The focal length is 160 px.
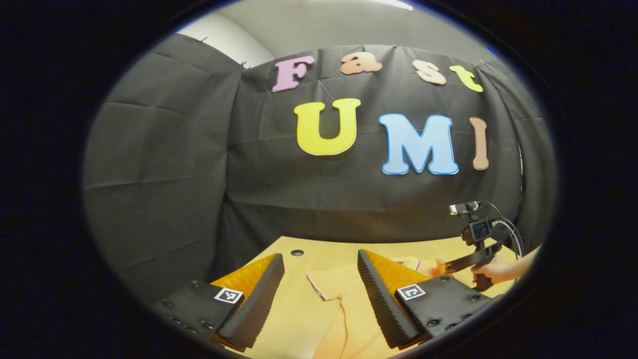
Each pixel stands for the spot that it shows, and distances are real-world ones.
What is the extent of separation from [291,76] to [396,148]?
955mm

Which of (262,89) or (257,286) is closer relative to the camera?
(257,286)

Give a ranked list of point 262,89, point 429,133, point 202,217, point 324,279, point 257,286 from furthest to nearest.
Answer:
point 262,89, point 202,217, point 429,133, point 324,279, point 257,286

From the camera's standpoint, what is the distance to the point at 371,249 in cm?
64.0

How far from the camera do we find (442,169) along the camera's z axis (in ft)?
1.956

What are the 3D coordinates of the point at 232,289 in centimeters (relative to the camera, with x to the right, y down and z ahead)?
(-5.8, 8.0, 7.1)

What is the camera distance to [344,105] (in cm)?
78.9

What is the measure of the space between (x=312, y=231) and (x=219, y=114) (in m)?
1.128

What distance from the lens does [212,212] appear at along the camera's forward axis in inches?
33.44

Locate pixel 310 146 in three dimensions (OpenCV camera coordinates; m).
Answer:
(-0.046, -0.220, 0.820)

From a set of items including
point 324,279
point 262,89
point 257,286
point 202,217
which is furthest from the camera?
point 262,89

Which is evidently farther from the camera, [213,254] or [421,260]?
[213,254]

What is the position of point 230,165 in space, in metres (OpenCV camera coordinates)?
(-0.612, -0.140, 0.978)

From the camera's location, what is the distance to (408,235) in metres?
0.663

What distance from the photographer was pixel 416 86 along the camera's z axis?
641mm

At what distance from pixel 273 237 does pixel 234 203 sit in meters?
0.370

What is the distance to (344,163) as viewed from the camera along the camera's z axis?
0.753 meters

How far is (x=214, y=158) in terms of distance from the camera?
2.963 ft

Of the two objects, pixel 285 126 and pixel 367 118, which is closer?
pixel 367 118

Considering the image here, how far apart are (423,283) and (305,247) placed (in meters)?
0.691

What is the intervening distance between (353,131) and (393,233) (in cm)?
61.3

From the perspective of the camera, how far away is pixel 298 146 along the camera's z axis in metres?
0.833

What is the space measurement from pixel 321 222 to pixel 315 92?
871 mm
